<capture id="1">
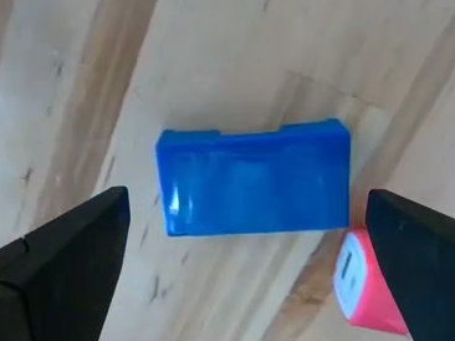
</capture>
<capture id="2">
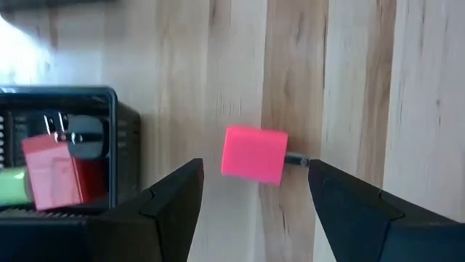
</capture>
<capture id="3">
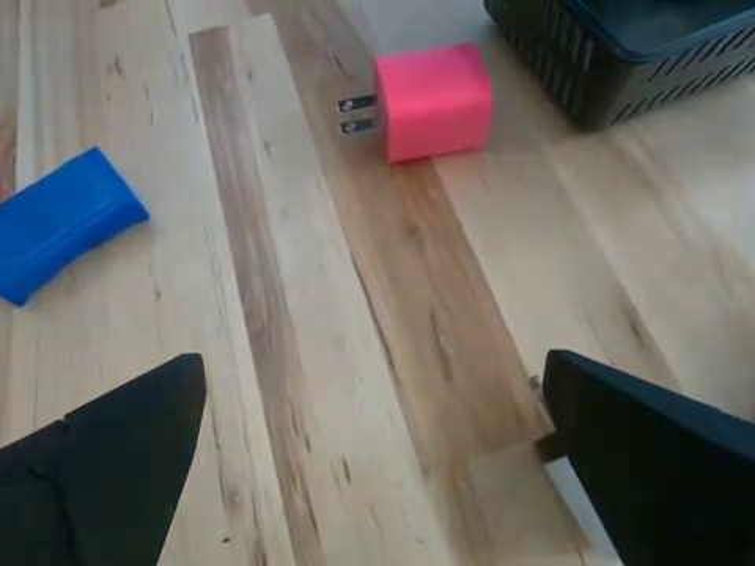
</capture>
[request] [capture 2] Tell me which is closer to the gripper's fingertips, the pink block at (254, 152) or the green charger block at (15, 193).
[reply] the pink block
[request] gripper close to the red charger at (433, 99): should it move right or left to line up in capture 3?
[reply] right
